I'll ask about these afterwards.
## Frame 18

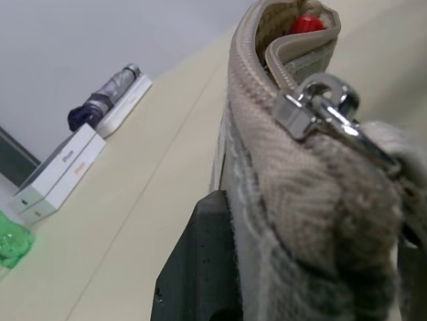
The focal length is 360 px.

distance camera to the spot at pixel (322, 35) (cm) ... 13
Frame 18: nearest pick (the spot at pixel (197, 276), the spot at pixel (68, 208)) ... spot at pixel (197, 276)
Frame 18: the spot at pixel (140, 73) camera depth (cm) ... 77
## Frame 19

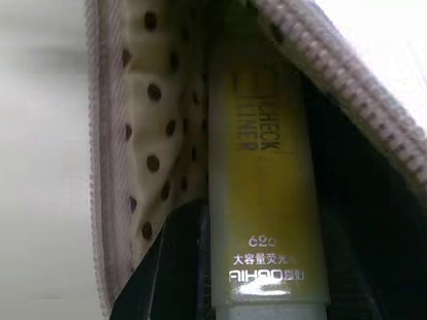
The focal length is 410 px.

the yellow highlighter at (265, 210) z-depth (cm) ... 8
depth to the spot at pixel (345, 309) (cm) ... 7
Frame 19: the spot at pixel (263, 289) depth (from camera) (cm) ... 7
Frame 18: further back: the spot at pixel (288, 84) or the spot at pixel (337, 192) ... spot at pixel (288, 84)
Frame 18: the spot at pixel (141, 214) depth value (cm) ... 33
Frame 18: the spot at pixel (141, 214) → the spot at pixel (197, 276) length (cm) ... 28
